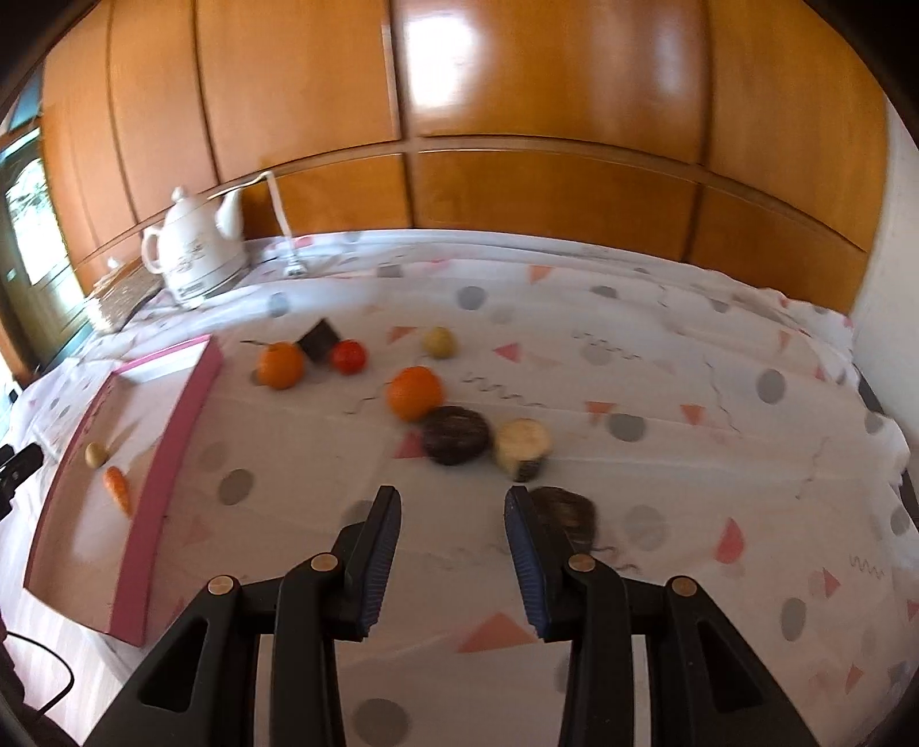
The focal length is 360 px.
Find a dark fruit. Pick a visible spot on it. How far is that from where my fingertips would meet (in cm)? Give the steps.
Where the fingertips would meet: pixel (453, 497), depth ≈ 12.9 cm
Dark fruit: pixel (454, 434), depth ≈ 21.3 cm
Ahead = object depth − fingertip depth = 21.3 − 12.9 = 8.4 cm
Right of the fingertips ≈ 0.1 cm
Down from the fingertips ≈ -1.6 cm
Distance = √(ahead² + right² + down²) = √(8.4² + 0.1² + (-1.6)²) = 8.6 cm
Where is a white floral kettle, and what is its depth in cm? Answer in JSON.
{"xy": [202, 258], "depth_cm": 40.5}
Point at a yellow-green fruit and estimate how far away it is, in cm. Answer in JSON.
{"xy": [438, 343], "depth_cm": 29.0}
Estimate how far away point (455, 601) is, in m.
0.16
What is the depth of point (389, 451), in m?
0.23
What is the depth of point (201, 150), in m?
0.41
